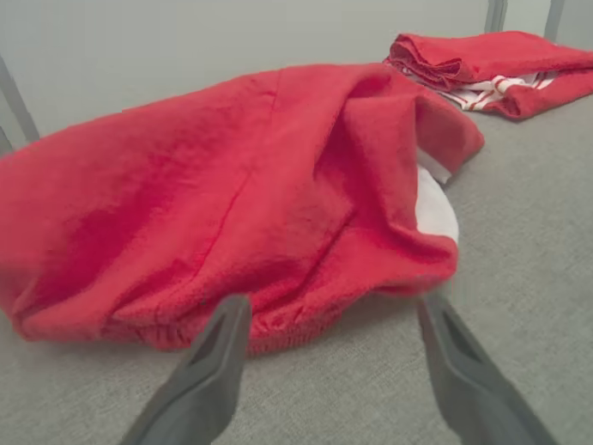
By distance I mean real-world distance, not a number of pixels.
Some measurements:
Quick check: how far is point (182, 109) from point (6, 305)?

Roughly 11.9 centimeters

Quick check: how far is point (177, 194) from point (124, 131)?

Roughly 3.6 centimeters

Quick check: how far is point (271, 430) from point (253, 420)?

Roughly 0.8 centimeters

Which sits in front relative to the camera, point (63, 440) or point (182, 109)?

Point (63, 440)

